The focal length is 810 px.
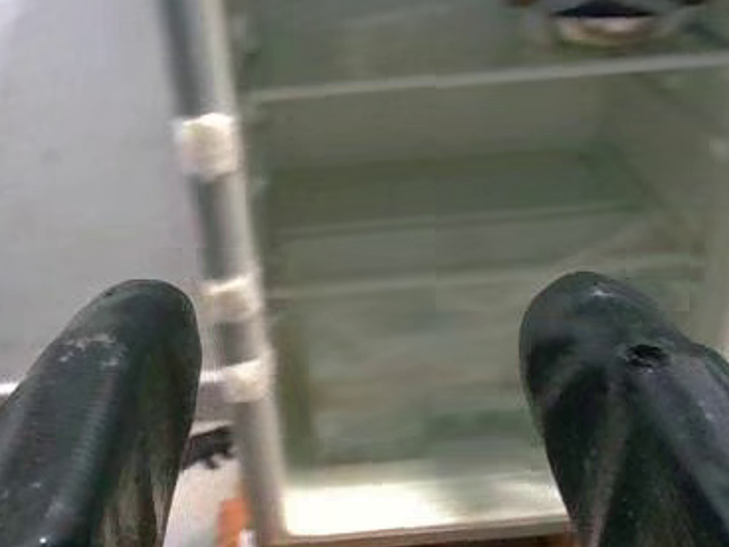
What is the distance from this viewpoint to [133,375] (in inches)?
2.83

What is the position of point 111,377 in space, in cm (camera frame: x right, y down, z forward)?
(-2.2, 0.9, 7.0)

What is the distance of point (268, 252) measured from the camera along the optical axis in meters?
0.694

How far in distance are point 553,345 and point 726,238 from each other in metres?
0.630

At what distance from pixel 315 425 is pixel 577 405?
721 mm

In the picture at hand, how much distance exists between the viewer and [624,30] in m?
0.610

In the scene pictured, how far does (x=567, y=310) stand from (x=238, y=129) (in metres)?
0.476

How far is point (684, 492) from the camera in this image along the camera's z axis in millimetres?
66

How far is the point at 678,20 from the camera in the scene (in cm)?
61.8

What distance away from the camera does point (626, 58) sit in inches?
23.96

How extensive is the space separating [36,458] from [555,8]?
634 mm

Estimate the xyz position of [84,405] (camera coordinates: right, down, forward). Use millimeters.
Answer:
(-23, 11, 66)

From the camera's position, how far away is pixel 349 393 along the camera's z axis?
0.774 metres

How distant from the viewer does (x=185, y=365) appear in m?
0.093

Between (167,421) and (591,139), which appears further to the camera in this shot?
(591,139)

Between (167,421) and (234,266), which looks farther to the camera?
(234,266)

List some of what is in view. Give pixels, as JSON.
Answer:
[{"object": "open fridge cabinet", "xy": [470, 260]}]

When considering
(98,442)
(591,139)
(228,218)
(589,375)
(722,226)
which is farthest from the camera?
(591,139)
